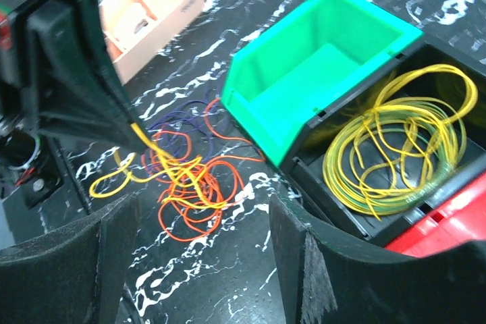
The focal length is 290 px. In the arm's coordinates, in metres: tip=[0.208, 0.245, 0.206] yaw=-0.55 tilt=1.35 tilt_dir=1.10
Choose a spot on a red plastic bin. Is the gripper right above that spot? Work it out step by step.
Red plastic bin: pixel (466, 219)
Spot straight below the gripper: (269, 257)
Error right in the picture ≈ 0.153 m
Error up in the picture ≈ 0.002 m
Picture right, in the arm's axes = (cos(yaw), sin(yaw)) = (cos(-0.55), sin(-0.55)) = (0.853, -0.523)
Picture up, in the arm's axes = (-sin(yaw), cos(yaw)) = (0.523, 0.853)
Move = error right × picture right + error up × picture up = 0.153 × (0.853, -0.523) + 0.002 × (0.523, 0.853) = (0.132, -0.078) m
New position = tip + move = (0.208, 0.245) + (0.132, -0.078) = (0.340, 0.167) m
Distance to move = √(0.132² + (-0.078)²) = 0.153 m
Lined up (within 0.02 m)? 0.153 ≥ 0.02, so no
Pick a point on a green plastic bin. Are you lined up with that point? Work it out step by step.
Green plastic bin: pixel (311, 57)
Spot straight below the gripper: (269, 257)
Error right in the picture ≈ 0.082 m
Error up in the picture ≈ 0.249 m
Picture right, in the arm's axes = (cos(yaw), sin(yaw)) = (cos(-0.55), sin(-0.55)) = (0.853, -0.523)
Picture up, in the arm's axes = (-sin(yaw), cos(yaw)) = (0.523, 0.853)
Move = error right × picture right + error up × picture up = 0.082 × (0.853, -0.523) + 0.249 × (0.523, 0.853) = (0.200, 0.170) m
New position = tip + move = (0.208, 0.245) + (0.200, 0.170) = (0.408, 0.415) m
Distance to move = √(0.200² + 0.170²) = 0.262 m
Lined up (within 0.02 m)? 0.262 ≥ 0.02, so no
